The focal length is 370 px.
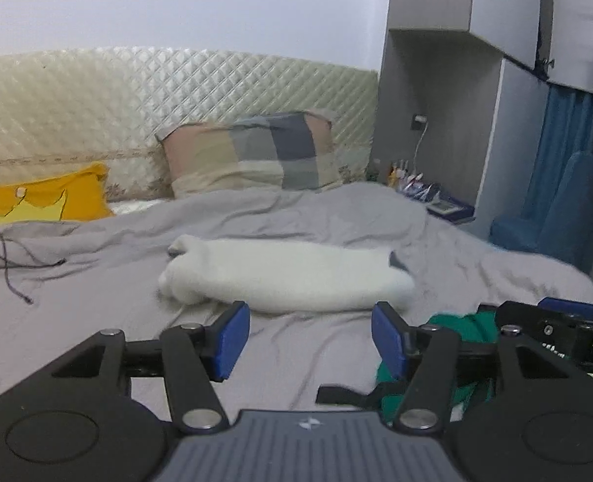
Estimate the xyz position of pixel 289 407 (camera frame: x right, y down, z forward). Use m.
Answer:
(-0.011, 0.216, 0.441)

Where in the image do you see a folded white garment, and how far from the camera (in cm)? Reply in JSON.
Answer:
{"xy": [292, 279], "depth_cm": 66.7}

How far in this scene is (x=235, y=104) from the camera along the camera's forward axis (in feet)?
4.14

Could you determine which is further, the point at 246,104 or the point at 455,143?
the point at 455,143

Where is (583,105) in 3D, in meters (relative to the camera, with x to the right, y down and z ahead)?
(1.768, -0.816, 1.621)

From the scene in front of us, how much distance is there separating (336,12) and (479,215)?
1227 millimetres

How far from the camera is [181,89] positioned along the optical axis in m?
1.16

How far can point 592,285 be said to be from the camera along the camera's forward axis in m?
0.63

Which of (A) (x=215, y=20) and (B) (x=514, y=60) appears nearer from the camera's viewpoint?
(A) (x=215, y=20)

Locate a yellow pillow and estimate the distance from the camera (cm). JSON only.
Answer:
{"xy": [22, 205], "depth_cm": 81.9}

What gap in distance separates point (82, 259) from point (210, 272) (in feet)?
1.17

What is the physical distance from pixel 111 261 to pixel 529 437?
0.83 metres

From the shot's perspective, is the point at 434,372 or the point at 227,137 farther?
the point at 227,137

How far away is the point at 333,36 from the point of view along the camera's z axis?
146.7 centimetres

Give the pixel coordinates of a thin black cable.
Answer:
[7,259]

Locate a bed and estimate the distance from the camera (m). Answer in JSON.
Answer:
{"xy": [66, 308], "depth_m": 0.575}

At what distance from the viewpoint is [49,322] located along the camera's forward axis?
53.0cm

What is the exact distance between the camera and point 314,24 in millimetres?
1393

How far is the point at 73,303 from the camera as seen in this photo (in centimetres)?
59.2

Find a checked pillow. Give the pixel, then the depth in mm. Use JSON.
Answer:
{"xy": [253, 151], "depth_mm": 1239}

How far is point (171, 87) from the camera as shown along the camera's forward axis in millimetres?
1137

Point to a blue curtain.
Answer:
[557,171]

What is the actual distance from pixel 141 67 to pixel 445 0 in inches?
48.72
